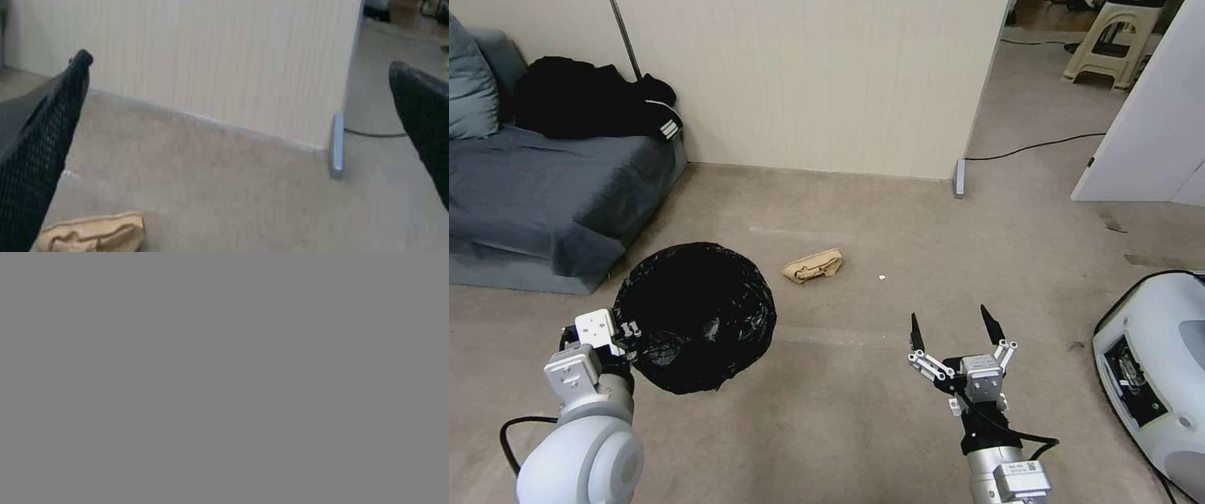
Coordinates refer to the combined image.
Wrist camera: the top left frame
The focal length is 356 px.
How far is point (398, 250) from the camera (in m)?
0.822
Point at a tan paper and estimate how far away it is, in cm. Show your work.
Position in the image: (91, 241)
Opposite edges: (38, 250), (145, 238)
Size in pixels = √((145 - 38)² + (250 - 238)²) = 108 px
True size ≈ 18.9 cm
Depth = focal length × true size / size in pixels = 356 × 18.9 / 108 = 62.3 cm
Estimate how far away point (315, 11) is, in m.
1.085
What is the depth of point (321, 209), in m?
0.904
